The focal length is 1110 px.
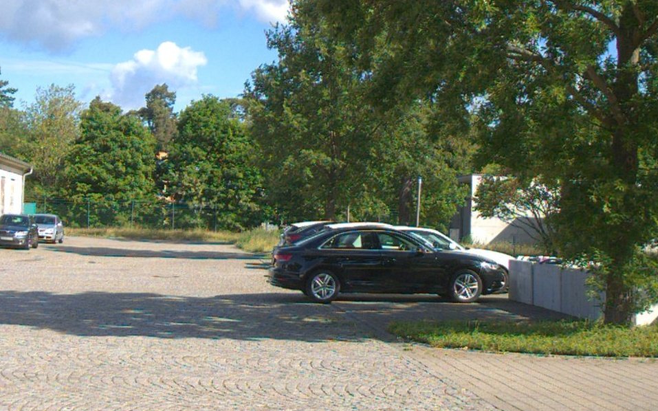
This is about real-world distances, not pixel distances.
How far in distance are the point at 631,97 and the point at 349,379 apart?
6281 millimetres

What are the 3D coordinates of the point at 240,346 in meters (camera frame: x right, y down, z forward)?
(-1.08, 1.65, 13.50)

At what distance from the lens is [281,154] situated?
4561cm

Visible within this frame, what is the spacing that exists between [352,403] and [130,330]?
21.4ft

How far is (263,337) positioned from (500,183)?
75.2 feet

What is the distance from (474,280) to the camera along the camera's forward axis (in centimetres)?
2225

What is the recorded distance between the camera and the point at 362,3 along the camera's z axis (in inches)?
566

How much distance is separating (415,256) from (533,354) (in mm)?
8666

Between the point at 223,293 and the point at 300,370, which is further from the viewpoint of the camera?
the point at 223,293

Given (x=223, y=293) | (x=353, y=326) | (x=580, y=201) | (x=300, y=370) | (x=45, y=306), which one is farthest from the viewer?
(x=223, y=293)

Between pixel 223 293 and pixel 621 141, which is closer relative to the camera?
pixel 621 141

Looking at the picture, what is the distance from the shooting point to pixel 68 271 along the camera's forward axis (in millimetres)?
31600

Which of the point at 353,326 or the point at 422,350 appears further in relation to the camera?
the point at 353,326

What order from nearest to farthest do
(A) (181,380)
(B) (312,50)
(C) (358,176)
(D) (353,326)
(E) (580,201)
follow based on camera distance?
1. (A) (181,380)
2. (E) (580,201)
3. (D) (353,326)
4. (B) (312,50)
5. (C) (358,176)

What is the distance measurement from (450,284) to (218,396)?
13.0 m

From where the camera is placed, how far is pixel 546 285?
21209mm

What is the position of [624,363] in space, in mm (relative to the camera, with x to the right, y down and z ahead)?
(3237, 1659, 12587)

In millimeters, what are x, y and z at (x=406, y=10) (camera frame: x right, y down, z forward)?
(1009, -2457, 14901)

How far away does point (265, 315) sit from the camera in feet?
61.4

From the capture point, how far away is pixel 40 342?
1326cm

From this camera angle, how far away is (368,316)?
1851 cm

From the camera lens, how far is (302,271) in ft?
71.8

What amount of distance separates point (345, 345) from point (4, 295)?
461 inches
